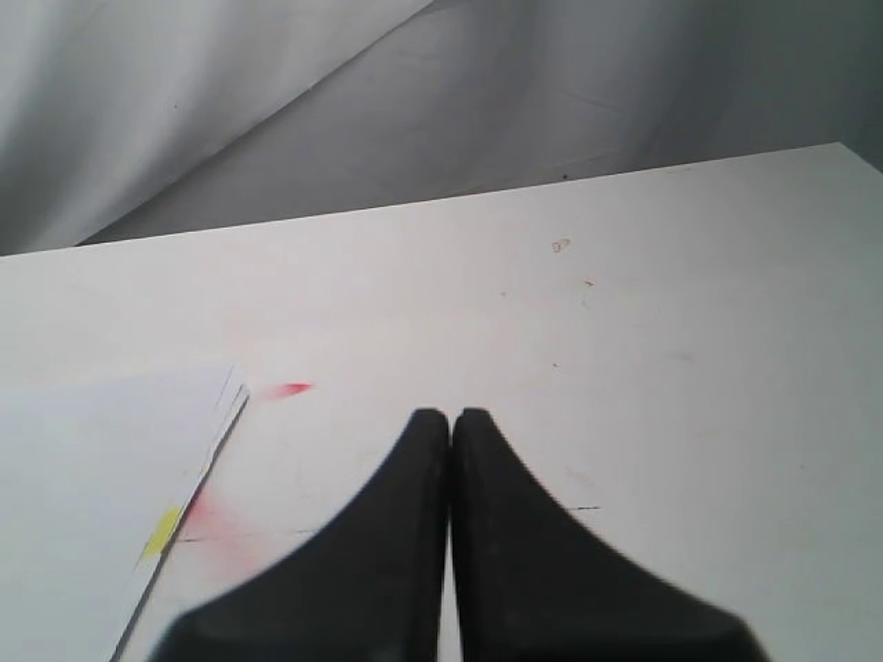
Projected onto the approach axis, the distance from the fingertips to the paper at pixel [95, 470] comes to 25 cm.
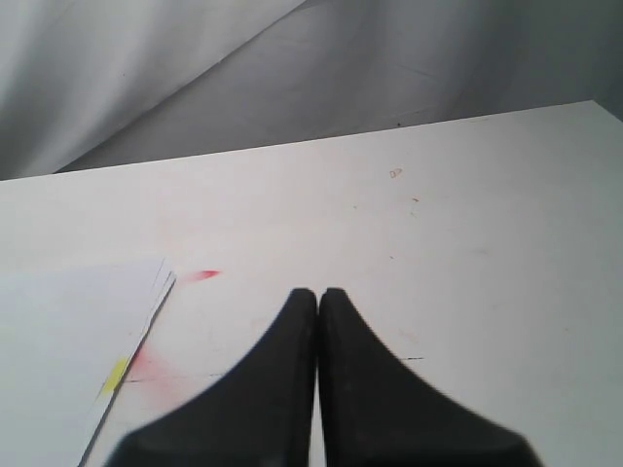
Projected onto the approach axis, the distance from the fingertips to the paper at pixel [67, 330] comes to 26 cm.
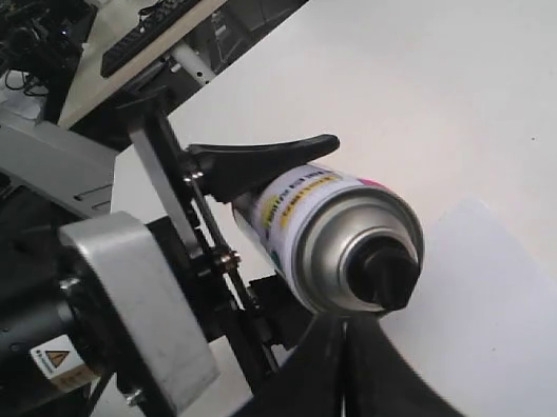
Projected onto the approach axis, the distance from the fingertips to the silver can at pixel [318, 211] comes to 9 cm.
